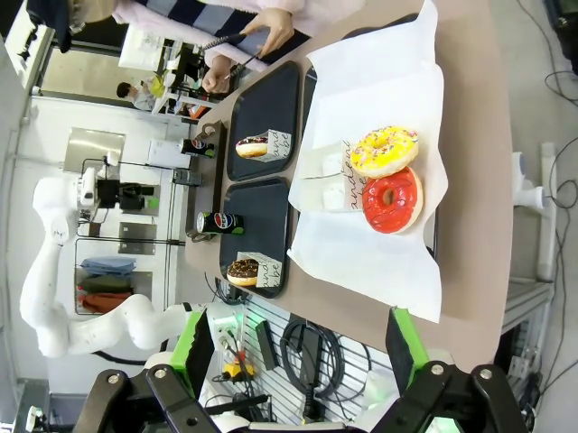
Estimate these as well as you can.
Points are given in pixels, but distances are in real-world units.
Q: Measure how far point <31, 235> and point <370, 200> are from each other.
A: Somewhere around 3.894 meters.
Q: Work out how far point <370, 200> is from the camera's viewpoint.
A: Looks like 0.437 meters.
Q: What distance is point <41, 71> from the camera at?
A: The depth is 2.829 meters.
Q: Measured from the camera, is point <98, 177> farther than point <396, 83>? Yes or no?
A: yes
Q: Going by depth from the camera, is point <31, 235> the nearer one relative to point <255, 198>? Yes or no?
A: no
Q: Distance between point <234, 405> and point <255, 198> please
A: Looks like 0.584 meters.
